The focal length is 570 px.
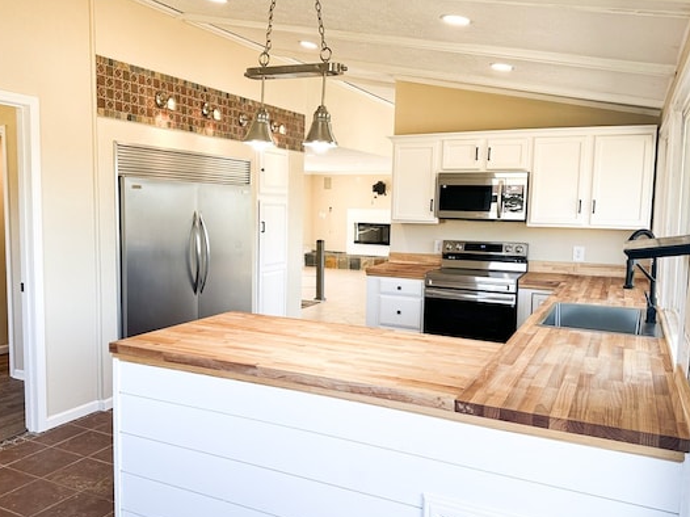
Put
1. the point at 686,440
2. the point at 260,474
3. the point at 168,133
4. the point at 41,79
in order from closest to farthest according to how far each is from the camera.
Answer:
the point at 686,440, the point at 260,474, the point at 41,79, the point at 168,133

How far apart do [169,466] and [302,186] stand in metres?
4.44

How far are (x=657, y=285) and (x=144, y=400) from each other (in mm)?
2847

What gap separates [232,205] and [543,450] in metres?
3.86

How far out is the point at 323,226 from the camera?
1350 cm

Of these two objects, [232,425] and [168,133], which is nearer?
[232,425]

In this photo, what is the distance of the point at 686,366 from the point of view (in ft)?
5.70

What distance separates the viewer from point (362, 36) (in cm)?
366

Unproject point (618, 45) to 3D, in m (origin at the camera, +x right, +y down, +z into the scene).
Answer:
(1.29, -1.01, 2.73)

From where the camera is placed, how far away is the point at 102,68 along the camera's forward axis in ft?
12.7

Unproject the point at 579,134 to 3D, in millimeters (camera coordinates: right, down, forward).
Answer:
(1829, -969, 4518)

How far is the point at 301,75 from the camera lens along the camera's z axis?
247 cm

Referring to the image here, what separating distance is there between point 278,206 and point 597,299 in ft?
10.7

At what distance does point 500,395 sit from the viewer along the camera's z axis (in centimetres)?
168

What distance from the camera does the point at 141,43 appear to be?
416cm

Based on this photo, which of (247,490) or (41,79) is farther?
(41,79)

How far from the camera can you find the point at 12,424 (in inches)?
148

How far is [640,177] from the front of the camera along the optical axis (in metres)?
4.34

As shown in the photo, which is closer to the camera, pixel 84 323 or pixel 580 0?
pixel 580 0

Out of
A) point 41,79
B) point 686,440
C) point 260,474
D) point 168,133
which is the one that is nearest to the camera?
point 686,440

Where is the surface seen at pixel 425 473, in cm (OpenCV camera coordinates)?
(24, 65, 174)

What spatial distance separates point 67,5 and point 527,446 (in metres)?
3.71

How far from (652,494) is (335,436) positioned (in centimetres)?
91
